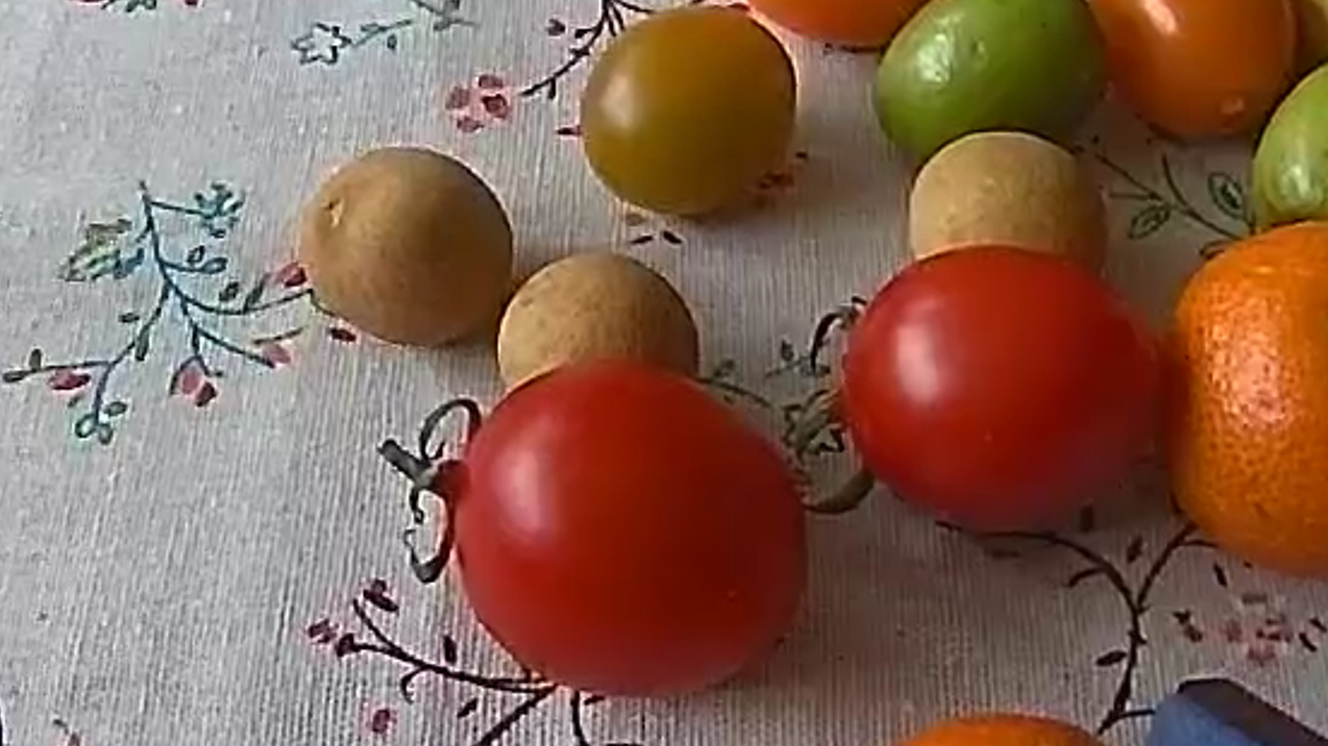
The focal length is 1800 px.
Prompt: If the image were rotated 90 degrees counterclockwise, would the red tomato at (994, 376) be above or below the big mandarin at (1317, 443)?
Response: below

Prompt: Seen from the camera, which direction should I sweep my arm to get from the red tomato at (994, 376) over to the big mandarin at (1317, 443): right or left?
Response: right

